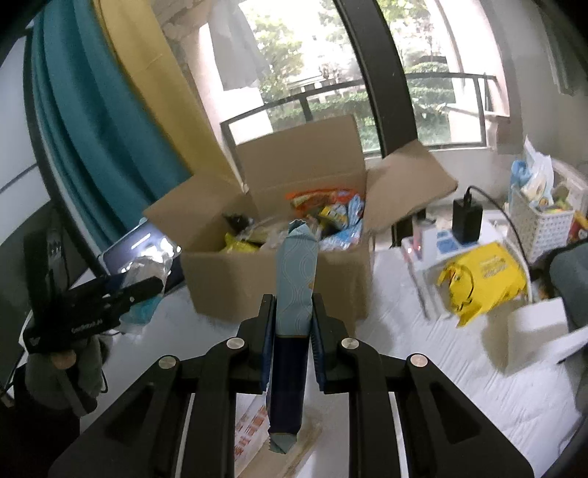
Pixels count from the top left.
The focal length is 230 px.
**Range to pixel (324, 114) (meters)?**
1.578 m

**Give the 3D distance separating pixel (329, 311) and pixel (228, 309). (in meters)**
0.151 m

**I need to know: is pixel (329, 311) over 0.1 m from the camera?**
yes

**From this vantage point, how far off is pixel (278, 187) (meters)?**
0.471 m

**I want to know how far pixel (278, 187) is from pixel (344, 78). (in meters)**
1.500 m

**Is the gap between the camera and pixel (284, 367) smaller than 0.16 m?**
yes

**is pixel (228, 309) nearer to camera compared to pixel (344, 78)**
yes

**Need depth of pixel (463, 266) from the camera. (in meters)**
0.206 m

